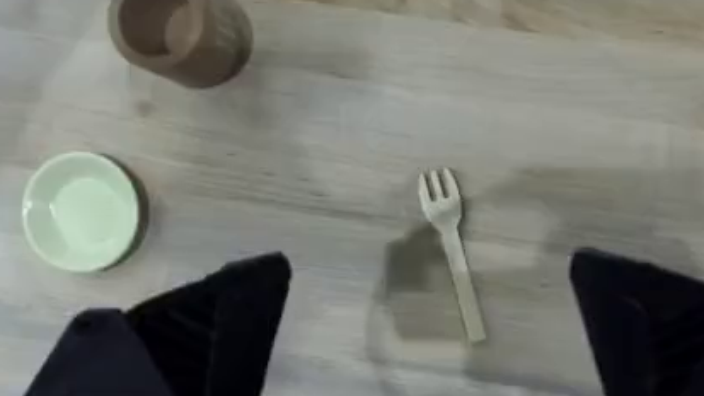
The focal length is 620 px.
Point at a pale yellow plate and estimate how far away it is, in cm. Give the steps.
Pixel: (82, 205)
Edge pixels: (80, 152), (80, 272)
Size in the image = 272 − 152 = 120 px
Real size ≈ 7.9 cm
Distance = focal length × real size ÷ size in the image = 620 × 7.9 ÷ 120 = 40.8 cm
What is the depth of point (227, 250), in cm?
41.2
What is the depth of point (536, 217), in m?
0.40
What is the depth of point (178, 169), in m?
0.41
